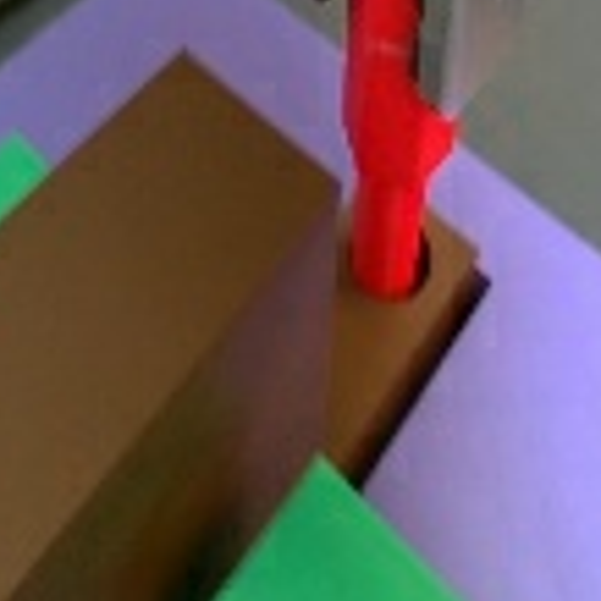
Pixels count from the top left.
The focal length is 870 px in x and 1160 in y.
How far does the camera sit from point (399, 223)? From the lens, point (399, 223) is about 0.178 metres away.
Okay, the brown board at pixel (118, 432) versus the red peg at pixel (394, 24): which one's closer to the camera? Measured from the camera, the closer of the brown board at pixel (118, 432) and the red peg at pixel (394, 24) is the brown board.
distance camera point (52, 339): Point (52, 339) sits 0.103 metres from the camera.
